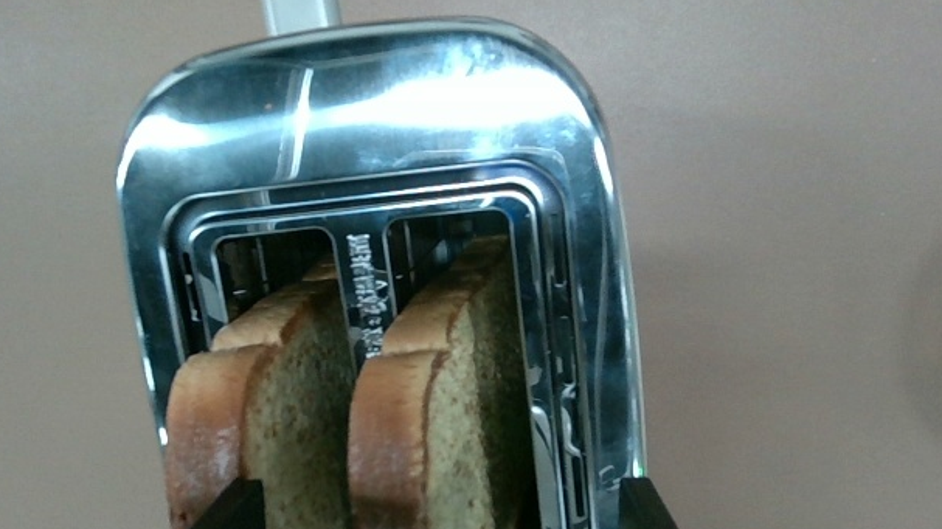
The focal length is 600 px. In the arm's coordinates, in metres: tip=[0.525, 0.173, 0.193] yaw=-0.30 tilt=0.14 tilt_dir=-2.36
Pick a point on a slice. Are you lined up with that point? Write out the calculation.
Slice: pixel (439, 436)
Where the gripper would land: (443, 488)
Gap right in the picture ≈ 0.001 m
Gap up in the picture ≈ 0.021 m
Picture right, in the arm's axes = (cos(yaw), sin(yaw)) = (cos(-0.30), sin(-0.30)) = (0.955, -0.296)
Picture up, in the arm's axes = (-sin(yaw), cos(yaw)) = (0.296, 0.955)
Move = gap right × picture right + gap up × picture up = 0.001 × (0.955, -0.296) + 0.021 × (0.296, 0.955) = (0.007, 0.020) m
New position = tip + move = (0.525, 0.173) + (0.007, 0.020) = (0.532, 0.193) m
Distance to move = √(0.007² + 0.020²) = 0.021 m
Lined up (within 0.02 m)? 0.021 ≥ 0.02, so no
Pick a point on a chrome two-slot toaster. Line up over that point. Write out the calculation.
Chrome two-slot toaster: pixel (371, 146)
Where the gripper would land: (443, 488)
Gap right in the picture ≈ -0.020 m
Gap up in the picture ≈ 0.092 m
Picture right, in the arm's axes = (cos(yaw), sin(yaw)) = (cos(-0.30), sin(-0.30)) = (0.955, -0.296)
Picture up, in the arm's axes = (-sin(yaw), cos(yaw)) = (0.296, 0.955)
Move = gap right × picture right + gap up × picture up = -0.020 × (0.955, -0.296) + 0.092 × (0.296, 0.955) = (0.008, 0.094) m
New position = tip + move = (0.525, 0.173) + (0.008, 0.094) = (0.533, 0.267) m
Distance to move = √(0.008² + 0.094²) = 0.094 m
Lined up before moving (within 0.02 m)? 0.094 ≥ 0.02, so no
